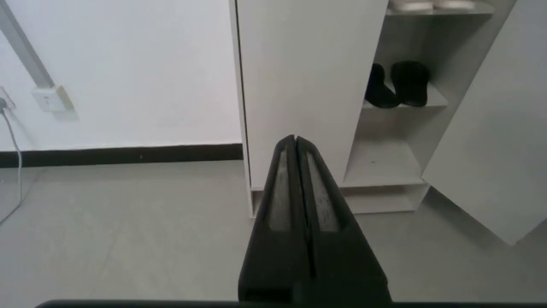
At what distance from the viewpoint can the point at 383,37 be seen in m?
0.720

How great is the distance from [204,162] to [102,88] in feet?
1.198

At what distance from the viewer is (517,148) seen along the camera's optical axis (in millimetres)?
521

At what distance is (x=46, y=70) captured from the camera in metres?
0.728

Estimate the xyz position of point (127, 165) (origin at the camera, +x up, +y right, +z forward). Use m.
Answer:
(-0.030, -0.487, 0.942)

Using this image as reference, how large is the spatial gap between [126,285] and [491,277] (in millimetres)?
905

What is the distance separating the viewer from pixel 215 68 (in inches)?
29.60

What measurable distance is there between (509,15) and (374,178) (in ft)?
1.383

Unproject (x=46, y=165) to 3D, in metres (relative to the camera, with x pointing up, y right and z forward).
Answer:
(-0.030, -0.755, 0.932)

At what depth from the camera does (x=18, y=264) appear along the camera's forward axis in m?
0.712

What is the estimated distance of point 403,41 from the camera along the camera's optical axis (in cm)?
73.2

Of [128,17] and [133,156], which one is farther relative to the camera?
[133,156]

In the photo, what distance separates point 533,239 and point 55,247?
1.309 metres

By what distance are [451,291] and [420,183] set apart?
267 mm

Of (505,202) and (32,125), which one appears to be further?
(32,125)

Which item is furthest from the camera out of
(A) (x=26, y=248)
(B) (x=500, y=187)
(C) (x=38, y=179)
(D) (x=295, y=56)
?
(C) (x=38, y=179)

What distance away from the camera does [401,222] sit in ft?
2.663

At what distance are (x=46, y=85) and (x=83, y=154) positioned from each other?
0.247 metres

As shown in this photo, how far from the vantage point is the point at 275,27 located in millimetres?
434

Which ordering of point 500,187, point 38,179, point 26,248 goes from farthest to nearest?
point 38,179 → point 26,248 → point 500,187

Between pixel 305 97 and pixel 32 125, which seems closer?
pixel 305 97

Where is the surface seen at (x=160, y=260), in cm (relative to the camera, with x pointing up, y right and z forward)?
(-26.6, -28.8, 71.7)

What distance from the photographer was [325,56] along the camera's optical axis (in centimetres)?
47.5
